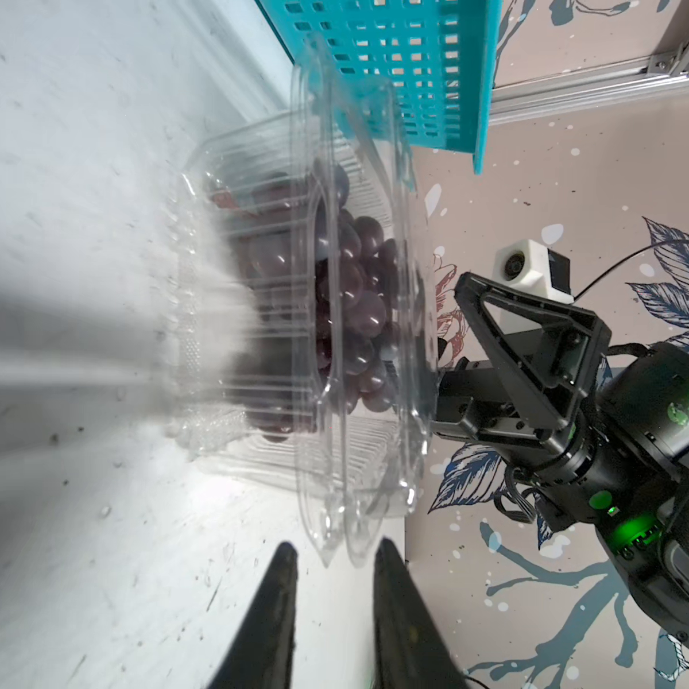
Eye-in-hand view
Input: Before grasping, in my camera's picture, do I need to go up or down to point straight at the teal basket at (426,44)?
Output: Up
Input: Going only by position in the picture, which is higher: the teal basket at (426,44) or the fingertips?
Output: The teal basket at (426,44)
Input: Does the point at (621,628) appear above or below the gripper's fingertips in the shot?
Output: Below
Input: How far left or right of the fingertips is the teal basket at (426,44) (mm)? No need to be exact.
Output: Right 42 millimeters
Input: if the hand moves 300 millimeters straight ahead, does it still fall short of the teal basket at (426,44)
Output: No
